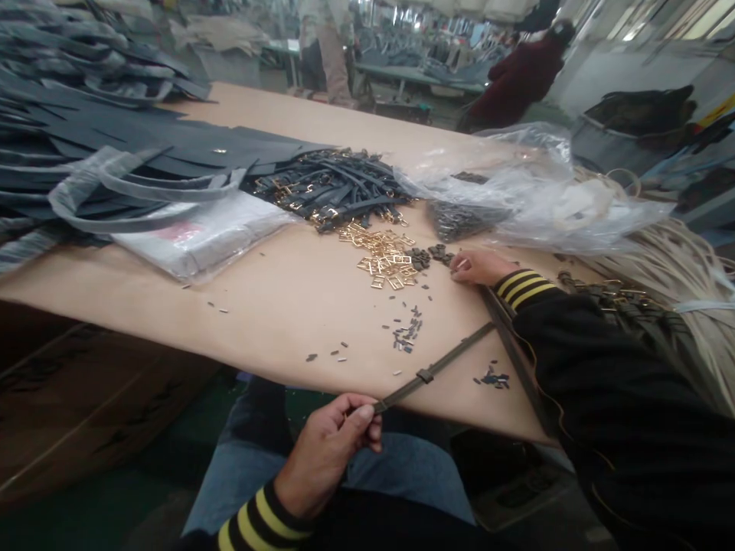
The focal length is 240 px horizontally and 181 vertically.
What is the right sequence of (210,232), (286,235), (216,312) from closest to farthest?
(216,312), (210,232), (286,235)

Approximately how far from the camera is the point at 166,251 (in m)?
0.337

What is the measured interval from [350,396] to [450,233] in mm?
388

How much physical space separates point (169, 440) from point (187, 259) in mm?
880

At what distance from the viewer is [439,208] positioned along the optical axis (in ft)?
1.523

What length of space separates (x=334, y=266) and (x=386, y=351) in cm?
19.1

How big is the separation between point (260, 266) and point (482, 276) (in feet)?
1.075

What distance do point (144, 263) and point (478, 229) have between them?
56.6 cm

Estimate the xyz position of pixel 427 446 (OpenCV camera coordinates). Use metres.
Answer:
(0.075, 0.283, 0.293)

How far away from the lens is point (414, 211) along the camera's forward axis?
1.738 feet

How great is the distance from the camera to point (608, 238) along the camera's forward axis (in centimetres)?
36.4

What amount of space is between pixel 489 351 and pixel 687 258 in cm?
39.1

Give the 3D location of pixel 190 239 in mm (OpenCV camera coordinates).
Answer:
(-239, -64, 348)

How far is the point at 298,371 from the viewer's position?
28.1cm

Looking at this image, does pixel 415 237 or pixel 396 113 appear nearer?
pixel 415 237

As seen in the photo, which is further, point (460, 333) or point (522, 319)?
point (460, 333)

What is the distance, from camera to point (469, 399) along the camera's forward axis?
26.9 centimetres

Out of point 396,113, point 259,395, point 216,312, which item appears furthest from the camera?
point 396,113

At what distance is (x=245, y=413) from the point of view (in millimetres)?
511

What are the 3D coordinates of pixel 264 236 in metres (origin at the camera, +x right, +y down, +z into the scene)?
(-0.173, -0.087, 0.424)

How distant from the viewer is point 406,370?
28.6cm

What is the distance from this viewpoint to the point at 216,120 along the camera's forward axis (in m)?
0.830

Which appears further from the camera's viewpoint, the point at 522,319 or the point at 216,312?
the point at 216,312
